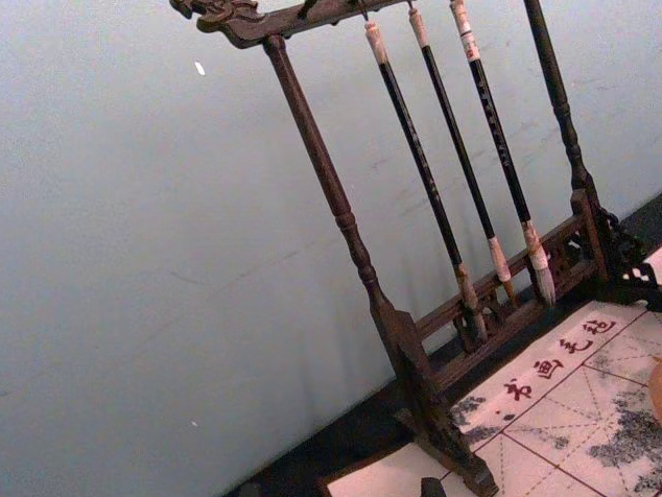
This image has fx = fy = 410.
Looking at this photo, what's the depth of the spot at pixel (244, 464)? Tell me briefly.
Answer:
Maybe 0.412 m.
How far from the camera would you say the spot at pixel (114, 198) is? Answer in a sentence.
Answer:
The spot at pixel (114, 198) sits about 0.333 m away.
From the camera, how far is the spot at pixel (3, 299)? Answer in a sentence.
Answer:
It's about 0.317 m away.
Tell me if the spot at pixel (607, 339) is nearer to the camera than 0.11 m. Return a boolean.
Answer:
false
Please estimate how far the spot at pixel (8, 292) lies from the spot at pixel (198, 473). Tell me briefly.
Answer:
Roughly 0.234 m in a straight line.
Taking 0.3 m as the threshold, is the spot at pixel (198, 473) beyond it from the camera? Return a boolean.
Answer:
true
